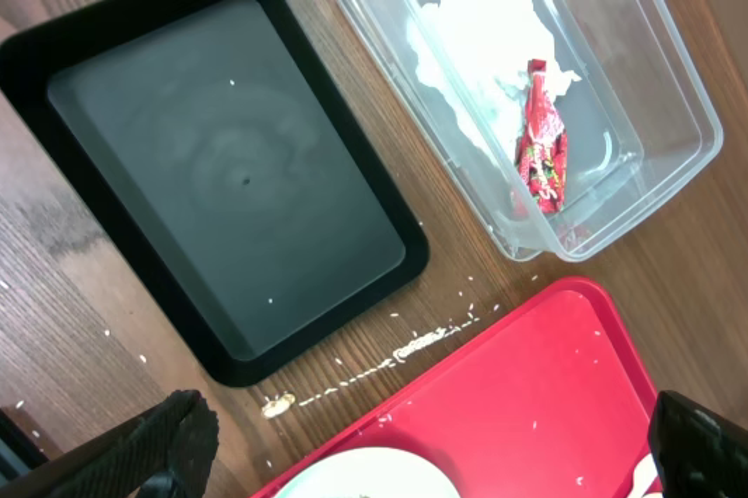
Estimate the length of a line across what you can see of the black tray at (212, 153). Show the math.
True size ≈ 20.3 cm
Edges: (105, 229), (330, 79)
Apparent size = √((330 − 105)² + (229 − 79)²) = 270 px
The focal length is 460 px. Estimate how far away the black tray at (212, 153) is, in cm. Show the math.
Depth = focal length × true size ÷ apparent size = 460 × 20.3 ÷ 270 = 34.6 cm
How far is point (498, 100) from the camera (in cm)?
39.8
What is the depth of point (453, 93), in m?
0.387
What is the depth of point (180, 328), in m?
0.337
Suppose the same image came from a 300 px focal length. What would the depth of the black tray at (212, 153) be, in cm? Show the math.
Depth = focal length × true size ÷ apparent size = 300 × 20.3 ÷ 270 = 22.6 cm
